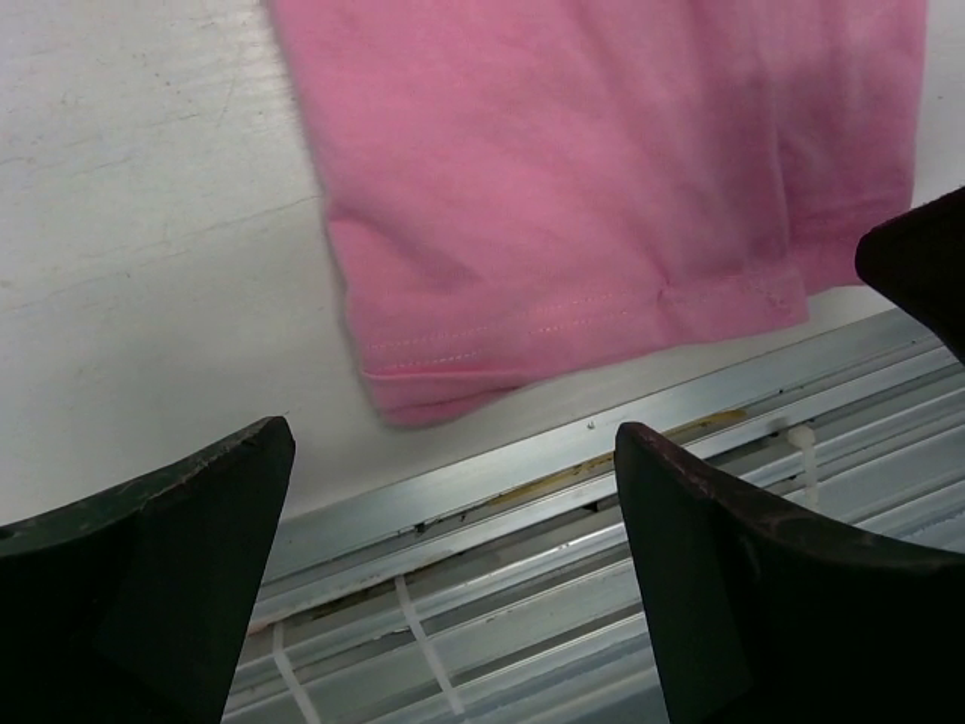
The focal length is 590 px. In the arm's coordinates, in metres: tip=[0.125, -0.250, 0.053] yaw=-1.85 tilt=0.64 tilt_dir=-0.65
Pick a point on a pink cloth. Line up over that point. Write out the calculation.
Pink cloth: at (575, 184)
Going straight down, the gripper lands at: (427, 393)
Offset right in the image ≈ 0.046 m
Offset up in the image ≈ 0.060 m
Image right, in the arm's axes = (cos(yaw), sin(yaw)) = (cos(-1.85), sin(-1.85)) = (-0.276, -0.961)
Image up, in the arm's axes = (-sin(yaw), cos(yaw)) = (0.961, -0.276)
Move = offset right × image right + offset up × image up = 0.046 × (-0.276, -0.961) + 0.060 × (0.961, -0.276) = (0.045, -0.061) m
Target = tip + move = (0.125, -0.250) + (0.045, -0.061) = (0.170, -0.311) m
Distance to move = √(0.045² + (-0.061)²) = 0.076 m
Lined up before the move (within 0.02 m)? 0.076 ≥ 0.02, so no
